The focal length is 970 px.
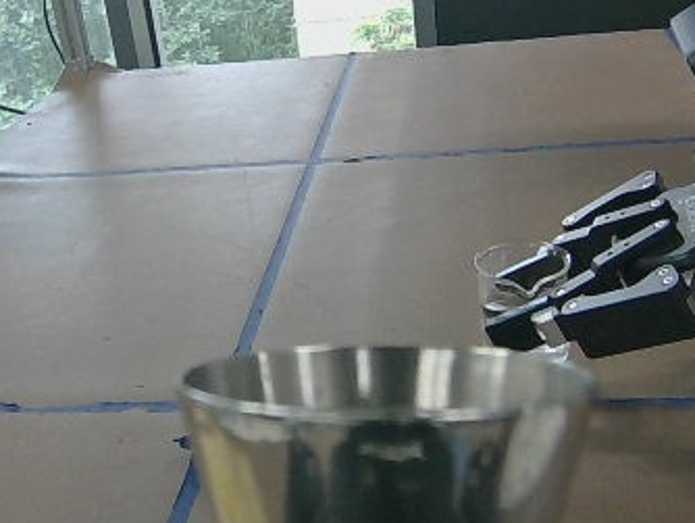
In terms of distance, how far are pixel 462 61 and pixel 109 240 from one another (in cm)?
56.3

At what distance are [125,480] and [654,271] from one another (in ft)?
0.97

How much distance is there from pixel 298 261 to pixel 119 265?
0.15 meters

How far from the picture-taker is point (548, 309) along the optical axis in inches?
19.52

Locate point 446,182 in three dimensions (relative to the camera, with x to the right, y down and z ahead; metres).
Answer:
(0.087, -0.070, 0.861)

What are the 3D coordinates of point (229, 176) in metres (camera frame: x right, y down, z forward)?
(-0.113, -0.082, 0.924)

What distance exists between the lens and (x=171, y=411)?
58.4 centimetres

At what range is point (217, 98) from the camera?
1160 millimetres

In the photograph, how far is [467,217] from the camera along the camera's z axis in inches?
31.10

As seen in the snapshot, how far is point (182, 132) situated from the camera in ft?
3.47

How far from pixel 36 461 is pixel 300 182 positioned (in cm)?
41.4

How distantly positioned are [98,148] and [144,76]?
0.965 feet

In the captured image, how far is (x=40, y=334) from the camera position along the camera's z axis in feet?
2.24

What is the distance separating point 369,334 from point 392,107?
47.6 centimetres

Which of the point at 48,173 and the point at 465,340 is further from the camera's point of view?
the point at 48,173

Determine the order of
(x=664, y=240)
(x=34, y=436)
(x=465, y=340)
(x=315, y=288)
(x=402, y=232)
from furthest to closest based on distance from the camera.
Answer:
1. (x=402, y=232)
2. (x=315, y=288)
3. (x=465, y=340)
4. (x=34, y=436)
5. (x=664, y=240)

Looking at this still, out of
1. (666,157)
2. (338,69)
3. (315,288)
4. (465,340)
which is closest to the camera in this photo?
(465,340)

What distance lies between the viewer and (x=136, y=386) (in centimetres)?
61.1

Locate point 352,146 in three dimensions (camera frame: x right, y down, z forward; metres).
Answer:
(0.005, -0.114, 0.961)

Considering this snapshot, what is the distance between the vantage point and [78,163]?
1.00 metres

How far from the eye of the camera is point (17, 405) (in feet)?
1.98

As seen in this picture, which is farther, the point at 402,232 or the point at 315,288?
the point at 402,232
